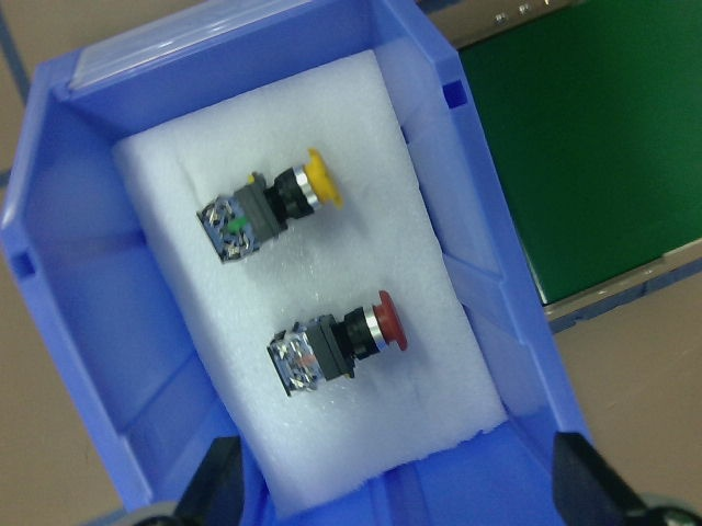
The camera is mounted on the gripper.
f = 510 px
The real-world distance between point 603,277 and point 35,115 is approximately 306 millimetres.
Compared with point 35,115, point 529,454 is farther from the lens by 56 millimetres.
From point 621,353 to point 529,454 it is 123 millimetres.
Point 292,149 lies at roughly 311 millimetres from the camera.
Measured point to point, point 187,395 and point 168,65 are 183 millimetres apart.
